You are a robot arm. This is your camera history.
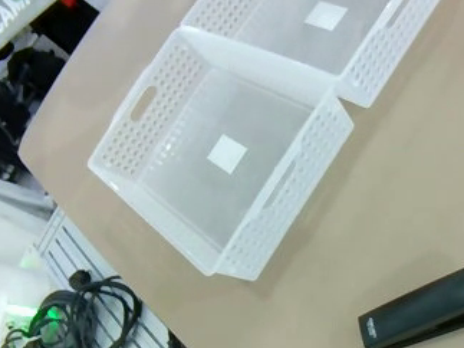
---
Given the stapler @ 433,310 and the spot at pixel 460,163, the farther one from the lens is the spot at pixel 460,163.
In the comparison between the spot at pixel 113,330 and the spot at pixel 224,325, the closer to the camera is the spot at pixel 224,325.
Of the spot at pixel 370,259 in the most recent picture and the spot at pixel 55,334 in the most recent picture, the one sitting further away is the spot at pixel 55,334 in the most recent picture.
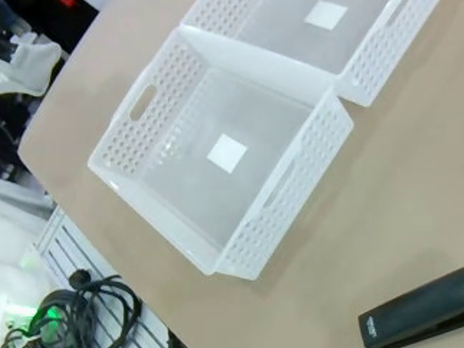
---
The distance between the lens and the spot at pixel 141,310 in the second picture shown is 814 mm.
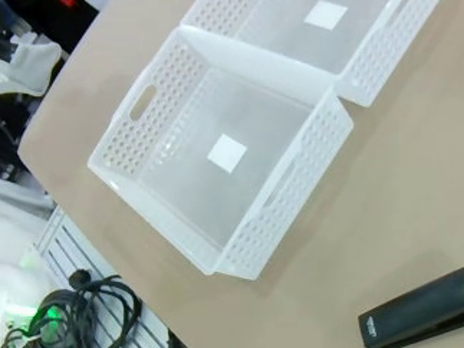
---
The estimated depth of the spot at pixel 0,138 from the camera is 2635 mm.
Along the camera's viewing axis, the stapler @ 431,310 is 356 mm out.
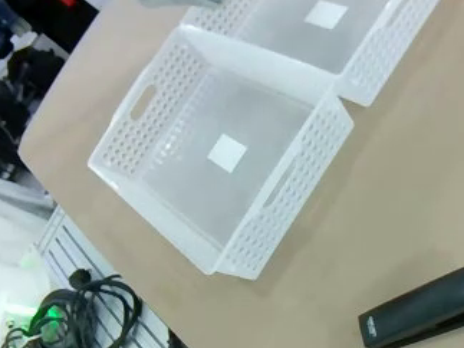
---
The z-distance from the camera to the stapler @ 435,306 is 354 mm.
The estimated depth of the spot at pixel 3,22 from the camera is 1751 mm.
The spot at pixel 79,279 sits 901 mm from the camera.
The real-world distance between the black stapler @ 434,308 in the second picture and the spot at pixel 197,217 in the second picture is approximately 322 mm.
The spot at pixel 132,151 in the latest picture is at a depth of 694 mm.
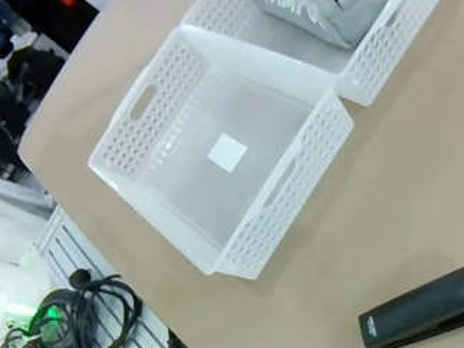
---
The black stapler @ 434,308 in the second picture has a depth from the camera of 354 mm.
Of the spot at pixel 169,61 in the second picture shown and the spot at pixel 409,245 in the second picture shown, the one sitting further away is the spot at pixel 169,61 in the second picture shown.
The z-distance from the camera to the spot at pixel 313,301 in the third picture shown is 475 mm.
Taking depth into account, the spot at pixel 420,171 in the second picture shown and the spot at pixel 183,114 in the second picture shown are 350 mm apart.
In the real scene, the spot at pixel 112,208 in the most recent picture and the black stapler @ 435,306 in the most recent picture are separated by 488 mm, point to point.
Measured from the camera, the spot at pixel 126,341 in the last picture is 805 mm away.
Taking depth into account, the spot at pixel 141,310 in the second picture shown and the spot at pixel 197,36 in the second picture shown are 434 mm apart.
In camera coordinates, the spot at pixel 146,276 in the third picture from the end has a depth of 627 mm.
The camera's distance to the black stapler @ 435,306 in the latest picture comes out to 354 mm.
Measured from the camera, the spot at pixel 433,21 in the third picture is 520 mm away.
